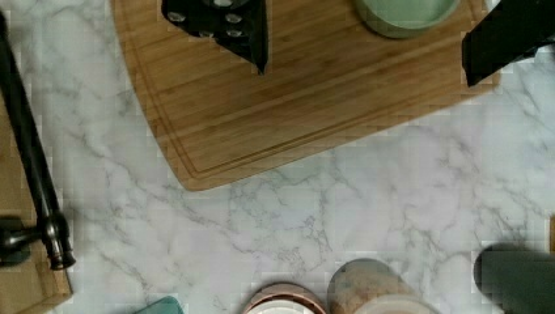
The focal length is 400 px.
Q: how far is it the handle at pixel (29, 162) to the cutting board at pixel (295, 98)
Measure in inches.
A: 11.4in.
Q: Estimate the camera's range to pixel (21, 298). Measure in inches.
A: 15.9in.
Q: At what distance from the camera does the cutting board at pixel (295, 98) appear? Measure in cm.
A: 48.4cm.
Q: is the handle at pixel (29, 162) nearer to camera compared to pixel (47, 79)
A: Yes.
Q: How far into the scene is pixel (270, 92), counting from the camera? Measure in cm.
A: 48.3cm.
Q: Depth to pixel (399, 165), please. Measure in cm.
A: 49.3cm.
